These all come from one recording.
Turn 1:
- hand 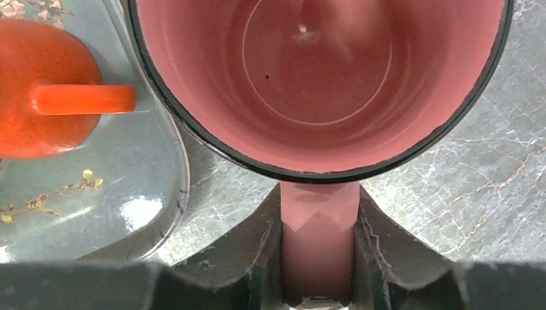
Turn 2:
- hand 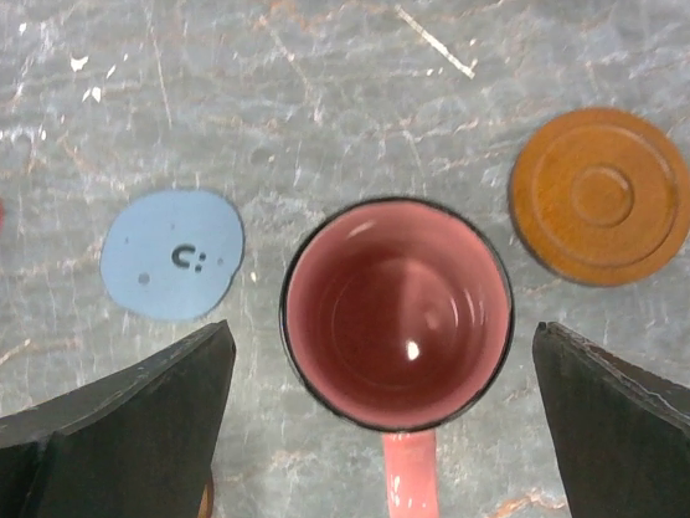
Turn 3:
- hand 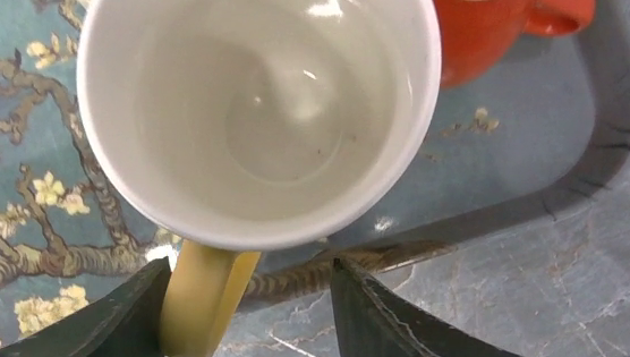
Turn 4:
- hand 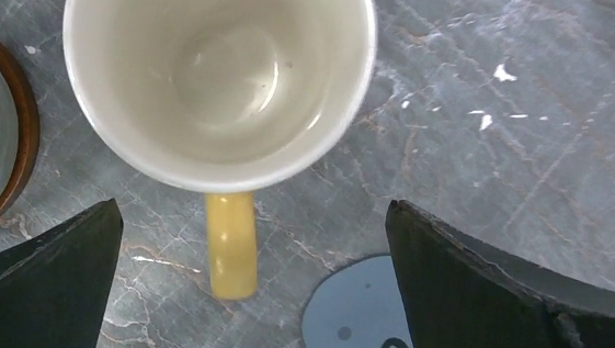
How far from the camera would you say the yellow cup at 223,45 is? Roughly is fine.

212 mm

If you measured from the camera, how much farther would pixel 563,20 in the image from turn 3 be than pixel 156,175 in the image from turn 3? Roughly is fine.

80 mm

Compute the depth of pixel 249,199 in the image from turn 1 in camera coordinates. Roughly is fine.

216 mm

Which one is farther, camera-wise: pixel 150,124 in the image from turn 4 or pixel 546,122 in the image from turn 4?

pixel 546,122 in the image from turn 4

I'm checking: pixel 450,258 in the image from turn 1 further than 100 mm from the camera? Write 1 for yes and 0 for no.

1

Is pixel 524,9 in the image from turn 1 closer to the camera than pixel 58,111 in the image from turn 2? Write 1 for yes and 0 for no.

1

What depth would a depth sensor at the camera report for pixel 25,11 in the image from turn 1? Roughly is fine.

210 mm

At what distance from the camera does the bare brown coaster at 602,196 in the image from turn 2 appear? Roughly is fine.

311 mm

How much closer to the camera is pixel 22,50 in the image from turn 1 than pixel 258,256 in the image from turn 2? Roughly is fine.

160 mm

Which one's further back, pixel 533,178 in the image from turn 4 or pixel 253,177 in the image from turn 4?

pixel 533,178 in the image from turn 4

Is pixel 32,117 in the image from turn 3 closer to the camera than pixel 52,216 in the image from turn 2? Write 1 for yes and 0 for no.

1

